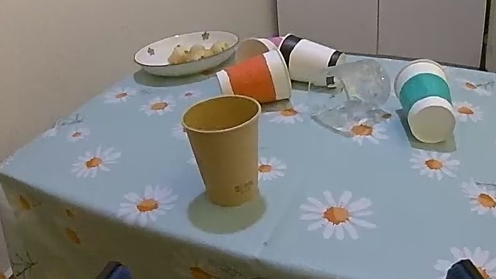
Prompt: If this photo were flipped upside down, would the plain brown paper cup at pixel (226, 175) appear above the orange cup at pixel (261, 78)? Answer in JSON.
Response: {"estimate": "yes"}

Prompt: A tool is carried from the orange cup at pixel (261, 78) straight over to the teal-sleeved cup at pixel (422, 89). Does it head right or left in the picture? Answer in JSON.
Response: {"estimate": "right"}

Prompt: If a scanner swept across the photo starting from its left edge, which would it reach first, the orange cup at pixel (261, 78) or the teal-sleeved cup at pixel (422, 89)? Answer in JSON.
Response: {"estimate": "the orange cup"}

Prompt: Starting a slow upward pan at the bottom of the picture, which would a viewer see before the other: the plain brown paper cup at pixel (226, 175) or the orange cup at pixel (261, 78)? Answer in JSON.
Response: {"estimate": "the plain brown paper cup"}

